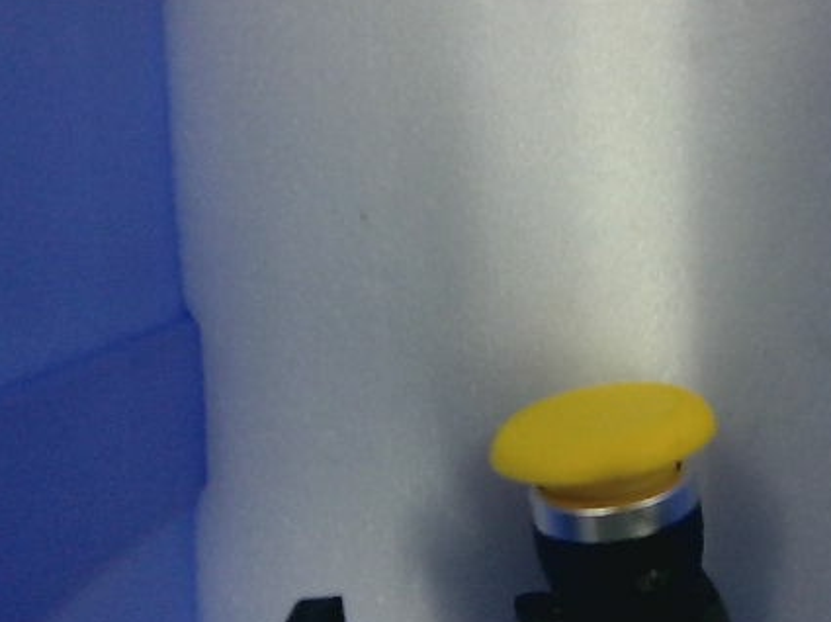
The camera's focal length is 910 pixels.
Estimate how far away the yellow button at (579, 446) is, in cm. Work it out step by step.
Physical size ≈ 4.2 cm
Opposite edges: (494, 464), (714, 420)
Apparent size = √((714 − 494)² + (464 − 420)²) = 224 px
Distance = focal length × physical size ÷ apparent size = 910 × 4.2 ÷ 224 = 17.1 cm
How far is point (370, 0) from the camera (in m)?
0.170
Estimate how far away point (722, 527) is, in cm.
18.2
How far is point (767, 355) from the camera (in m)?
0.179
